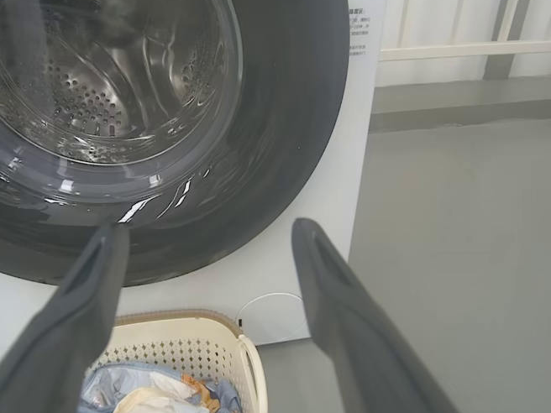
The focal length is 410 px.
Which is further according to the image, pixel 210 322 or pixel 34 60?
pixel 210 322

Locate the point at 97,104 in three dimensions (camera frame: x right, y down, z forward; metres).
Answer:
(-0.192, -0.109, 0.425)

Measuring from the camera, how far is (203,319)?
0.538 metres

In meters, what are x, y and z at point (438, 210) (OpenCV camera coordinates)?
(0.361, 0.007, 0.987)

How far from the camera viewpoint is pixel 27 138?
0.414 m

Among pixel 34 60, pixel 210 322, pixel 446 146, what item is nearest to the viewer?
pixel 34 60

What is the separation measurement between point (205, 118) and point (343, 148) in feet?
0.515

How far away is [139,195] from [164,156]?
0.169 feet

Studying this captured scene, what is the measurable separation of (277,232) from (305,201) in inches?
2.09

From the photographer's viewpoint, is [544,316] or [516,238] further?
[516,238]

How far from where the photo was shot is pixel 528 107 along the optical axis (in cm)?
142.4

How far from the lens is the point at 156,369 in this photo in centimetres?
51.9

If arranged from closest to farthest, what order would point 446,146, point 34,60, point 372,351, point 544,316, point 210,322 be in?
1. point 372,351
2. point 34,60
3. point 210,322
4. point 544,316
5. point 446,146

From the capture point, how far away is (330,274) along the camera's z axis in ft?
0.293

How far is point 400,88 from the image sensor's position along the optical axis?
4.988 ft

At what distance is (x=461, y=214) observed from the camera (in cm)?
97.1

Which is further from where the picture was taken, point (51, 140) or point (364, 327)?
point (51, 140)

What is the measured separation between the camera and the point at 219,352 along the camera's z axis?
0.550m

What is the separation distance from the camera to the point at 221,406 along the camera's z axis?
0.520 meters

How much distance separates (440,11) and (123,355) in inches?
52.02

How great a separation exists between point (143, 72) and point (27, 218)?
0.191 m

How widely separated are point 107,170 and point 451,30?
1285 mm

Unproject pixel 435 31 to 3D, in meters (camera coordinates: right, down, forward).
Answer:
(0.513, -0.560, 1.342)
